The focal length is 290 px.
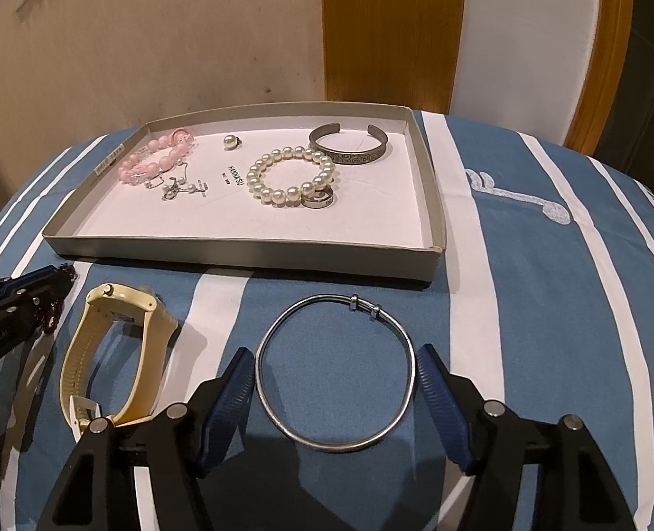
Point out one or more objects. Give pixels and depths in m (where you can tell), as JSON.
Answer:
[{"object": "silver bangle", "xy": [337, 373]}, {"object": "cream watch", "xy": [114, 349], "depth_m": 0.126}]

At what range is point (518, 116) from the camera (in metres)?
0.306

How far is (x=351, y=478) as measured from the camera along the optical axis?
0.297ft

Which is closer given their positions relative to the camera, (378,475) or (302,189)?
(378,475)

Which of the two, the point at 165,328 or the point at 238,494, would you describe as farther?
the point at 165,328

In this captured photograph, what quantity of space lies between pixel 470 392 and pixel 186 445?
86 mm

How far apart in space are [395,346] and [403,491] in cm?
6.5

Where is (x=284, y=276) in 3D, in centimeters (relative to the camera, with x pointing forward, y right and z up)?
(15.1, -2.2, -0.6)

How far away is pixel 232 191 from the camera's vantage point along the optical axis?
0.204m

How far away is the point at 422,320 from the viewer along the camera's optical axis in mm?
134

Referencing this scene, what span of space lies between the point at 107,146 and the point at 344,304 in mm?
440

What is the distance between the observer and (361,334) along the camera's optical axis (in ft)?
0.430

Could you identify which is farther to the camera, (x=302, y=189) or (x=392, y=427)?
(x=302, y=189)

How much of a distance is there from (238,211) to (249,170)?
53 millimetres

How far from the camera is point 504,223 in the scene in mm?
177

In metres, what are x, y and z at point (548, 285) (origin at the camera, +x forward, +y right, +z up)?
(0.142, 0.136, -0.011)

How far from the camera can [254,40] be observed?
296 millimetres

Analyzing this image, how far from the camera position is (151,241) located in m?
0.141
